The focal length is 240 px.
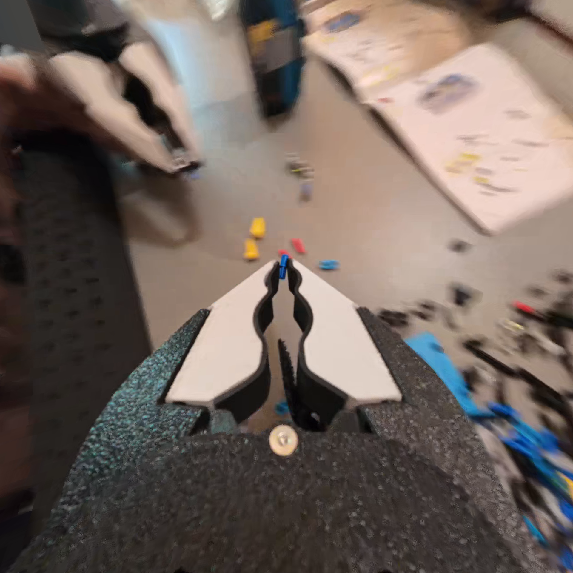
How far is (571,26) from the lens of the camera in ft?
0.83

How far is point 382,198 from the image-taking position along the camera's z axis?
0.745 ft

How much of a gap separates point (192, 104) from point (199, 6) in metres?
0.21

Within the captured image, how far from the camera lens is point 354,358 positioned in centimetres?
7.4

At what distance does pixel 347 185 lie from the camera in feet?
0.78

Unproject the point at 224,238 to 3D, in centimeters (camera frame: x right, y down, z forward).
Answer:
(-6.2, -4.8, 23.9)

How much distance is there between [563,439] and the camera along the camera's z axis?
153 mm

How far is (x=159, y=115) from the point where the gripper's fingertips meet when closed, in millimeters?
157

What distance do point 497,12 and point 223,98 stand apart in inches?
12.63

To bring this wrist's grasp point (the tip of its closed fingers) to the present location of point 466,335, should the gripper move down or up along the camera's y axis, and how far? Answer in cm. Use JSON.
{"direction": "down", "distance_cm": 5.3}

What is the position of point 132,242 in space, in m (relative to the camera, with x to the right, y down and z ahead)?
(-0.161, -0.046, 0.252)

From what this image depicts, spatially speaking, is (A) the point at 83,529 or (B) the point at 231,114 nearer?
(A) the point at 83,529

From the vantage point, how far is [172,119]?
179 mm

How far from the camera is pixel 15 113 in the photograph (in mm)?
251

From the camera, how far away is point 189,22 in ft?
1.18

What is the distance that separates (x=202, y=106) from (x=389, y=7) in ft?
0.86

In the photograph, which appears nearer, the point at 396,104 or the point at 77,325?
the point at 77,325

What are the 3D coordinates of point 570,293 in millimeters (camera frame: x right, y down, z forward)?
(208, 5, 176)

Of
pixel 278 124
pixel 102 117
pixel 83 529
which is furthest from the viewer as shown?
pixel 278 124

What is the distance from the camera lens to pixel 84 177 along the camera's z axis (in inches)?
10.37

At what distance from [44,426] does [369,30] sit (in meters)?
0.51

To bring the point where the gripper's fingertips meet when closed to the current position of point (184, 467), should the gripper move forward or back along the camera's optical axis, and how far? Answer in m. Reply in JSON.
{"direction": "back", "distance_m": 0.105}

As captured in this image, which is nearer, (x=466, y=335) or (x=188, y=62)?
(x=466, y=335)

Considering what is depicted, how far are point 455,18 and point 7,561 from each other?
665 mm

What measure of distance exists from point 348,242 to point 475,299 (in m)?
0.11

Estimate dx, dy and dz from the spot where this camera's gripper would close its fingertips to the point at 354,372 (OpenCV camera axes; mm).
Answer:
(21, 40, -82)

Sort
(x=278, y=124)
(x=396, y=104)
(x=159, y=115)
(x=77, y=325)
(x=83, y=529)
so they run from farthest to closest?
(x=278, y=124) > (x=396, y=104) > (x=77, y=325) > (x=159, y=115) > (x=83, y=529)
